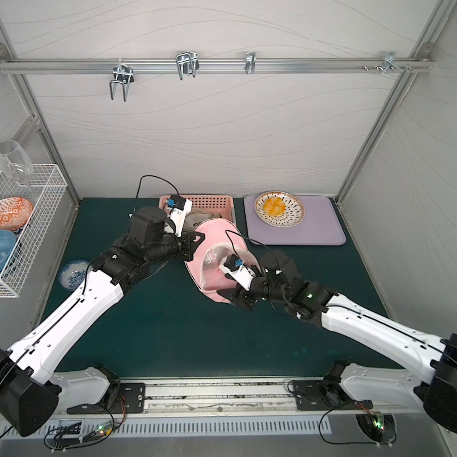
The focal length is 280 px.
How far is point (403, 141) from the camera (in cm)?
90.7
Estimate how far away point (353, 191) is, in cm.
120.0
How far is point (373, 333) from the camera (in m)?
0.485
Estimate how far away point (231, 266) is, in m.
0.653
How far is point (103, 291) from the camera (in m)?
0.477
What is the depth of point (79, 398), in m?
0.557
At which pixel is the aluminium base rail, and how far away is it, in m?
(171, 399), 0.760 m
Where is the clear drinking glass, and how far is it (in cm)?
(22, 167), 69.8 cm
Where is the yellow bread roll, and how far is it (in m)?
(274, 206), 1.165 m
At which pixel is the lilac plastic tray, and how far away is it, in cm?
(321, 224), 113.5 cm
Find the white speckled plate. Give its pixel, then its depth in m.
(293, 215), 1.164 m
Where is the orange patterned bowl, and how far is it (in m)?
(17, 210), 0.732 m
